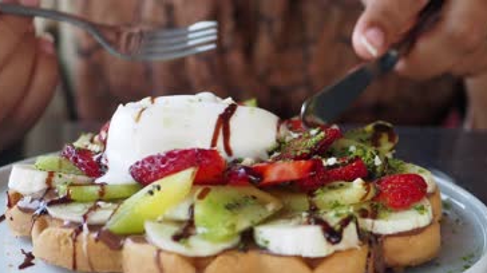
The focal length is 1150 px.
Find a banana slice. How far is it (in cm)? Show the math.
Pixel: (308, 236)
Endpoints: (254, 238), (357, 232)
Size in pixels = sqrt((357 - 254)^2 + (238 - 232)^2) = 103 px
Actual size: about 3.7 cm
Distance from the camera = focal length * actual size / size in pixels = 1150 * 3.7 / 103 = 41.3 cm
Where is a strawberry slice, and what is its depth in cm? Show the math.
Pixel: (178, 163)
Endpoints: (130, 167), (225, 163)
Size in pixels = sqrt((225 - 130)^2 + (167 - 163)^2) = 95 px
Actual size: about 3.6 cm
Distance from the camera = focal length * actual size / size in pixels = 1150 * 3.6 / 95 = 43.6 cm
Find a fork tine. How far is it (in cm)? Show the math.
Pixel: (175, 54)
Endpoints: (134, 58), (216, 47)
Size in pixels = sqrt((216 - 134)^2 + (58 - 47)^2) = 83 px
Actual size: about 4.5 cm
Distance from the camera = focal length * actual size / size in pixels = 1150 * 4.5 / 83 = 62.3 cm
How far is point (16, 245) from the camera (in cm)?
46.6
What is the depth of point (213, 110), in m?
0.470
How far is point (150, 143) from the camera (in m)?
0.460
